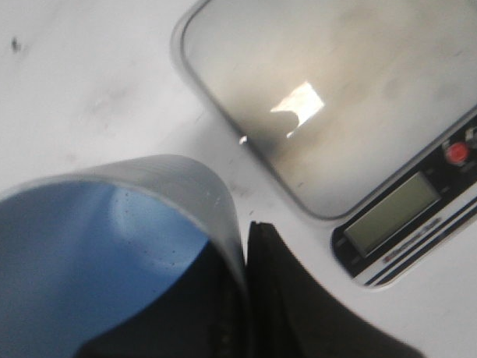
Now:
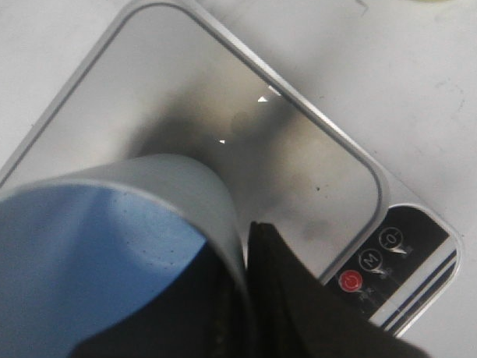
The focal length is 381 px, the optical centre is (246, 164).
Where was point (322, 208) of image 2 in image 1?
[447, 77]
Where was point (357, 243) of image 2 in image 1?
[470, 112]
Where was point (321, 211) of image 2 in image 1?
[446, 80]
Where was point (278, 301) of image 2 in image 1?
on the gripper
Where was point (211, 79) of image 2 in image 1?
out of view
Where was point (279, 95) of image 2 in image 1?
out of view
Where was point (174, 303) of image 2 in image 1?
on the gripper
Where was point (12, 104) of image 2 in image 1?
out of view
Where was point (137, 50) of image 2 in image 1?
out of view
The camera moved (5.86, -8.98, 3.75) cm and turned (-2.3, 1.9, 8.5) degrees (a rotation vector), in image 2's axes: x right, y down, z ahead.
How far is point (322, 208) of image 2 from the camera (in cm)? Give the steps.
Same point in image 1: (447, 77)
Lens distortion: small
With the camera's turn undone = (447, 77) rotated by (2.3, -1.9, -8.5) degrees = (417, 35)
Parallax in y = 35 − 208 = -173 px
Pixels from centre = 35 − 164 = -129 px
Depth = (focal length × move down − pixels from centre × move ahead) / parallax = (381 × (-8.98) − (-129) × 3.75) / (-173) = (-3421.38 − (-483.75)) / (-173) = -2937.63 / (-173) = 17.0 cm
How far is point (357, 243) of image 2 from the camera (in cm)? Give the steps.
Same point in image 1: (470, 112)
Lens distortion: small
With the camera's turn undone = (470, 112) rotated by (2.3, -1.9, -8.5) degrees = (444, 66)
Parallax in y = 66 − 243 = -177 px
Pixels from centre = 66 − 164 = -98 px
Depth = (focal length × move down − pixels from centre × move ahead) / parallax = (381 × (-8.98) − (-98) × 3.75) / (-177) = (-3421.38 − (-367.5)) / (-177) = -3053.88 / (-177) = 17.3 cm
